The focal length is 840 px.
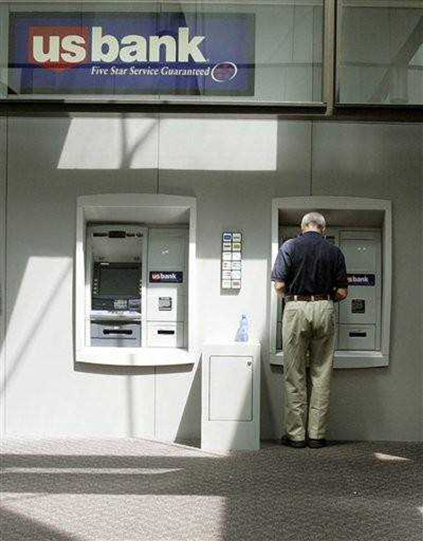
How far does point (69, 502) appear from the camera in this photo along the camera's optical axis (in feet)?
16.9

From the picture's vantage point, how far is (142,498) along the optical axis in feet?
17.3

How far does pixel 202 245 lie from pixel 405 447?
7.90 feet

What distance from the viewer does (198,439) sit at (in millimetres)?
7258

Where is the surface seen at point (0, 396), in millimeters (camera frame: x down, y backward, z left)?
(1100, -7359, 1843)

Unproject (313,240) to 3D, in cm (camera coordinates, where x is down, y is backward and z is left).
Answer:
(-24, -682, -83)

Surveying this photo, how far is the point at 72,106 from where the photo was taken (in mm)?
5996

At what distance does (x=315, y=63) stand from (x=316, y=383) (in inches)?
99.6

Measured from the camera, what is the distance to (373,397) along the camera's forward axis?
7266mm

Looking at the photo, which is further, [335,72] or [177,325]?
[177,325]

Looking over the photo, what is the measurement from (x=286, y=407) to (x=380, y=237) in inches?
68.7

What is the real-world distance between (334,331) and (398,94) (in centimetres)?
201

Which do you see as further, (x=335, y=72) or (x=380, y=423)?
(x=380, y=423)

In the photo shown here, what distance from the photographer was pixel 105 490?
5453mm

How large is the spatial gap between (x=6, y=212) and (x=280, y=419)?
118 inches

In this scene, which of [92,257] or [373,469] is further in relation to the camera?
[92,257]

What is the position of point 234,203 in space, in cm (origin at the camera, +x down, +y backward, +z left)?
(-58, -731, -20)

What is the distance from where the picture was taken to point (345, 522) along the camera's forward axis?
15.8 feet

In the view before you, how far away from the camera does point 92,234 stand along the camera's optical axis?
7.49m

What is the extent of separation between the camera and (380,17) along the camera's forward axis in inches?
255

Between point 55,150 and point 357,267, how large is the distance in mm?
2838
